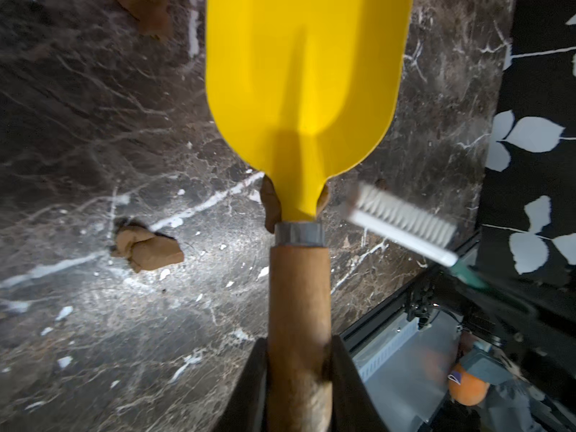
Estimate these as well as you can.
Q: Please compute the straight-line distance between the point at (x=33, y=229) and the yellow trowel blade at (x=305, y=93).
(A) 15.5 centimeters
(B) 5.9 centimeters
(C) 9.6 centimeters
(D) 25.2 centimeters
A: (A)
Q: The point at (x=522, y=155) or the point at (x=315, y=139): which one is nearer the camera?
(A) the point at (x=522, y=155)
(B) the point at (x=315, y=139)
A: (B)
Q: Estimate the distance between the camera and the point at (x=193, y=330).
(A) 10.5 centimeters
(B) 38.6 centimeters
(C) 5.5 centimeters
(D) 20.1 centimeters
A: (D)
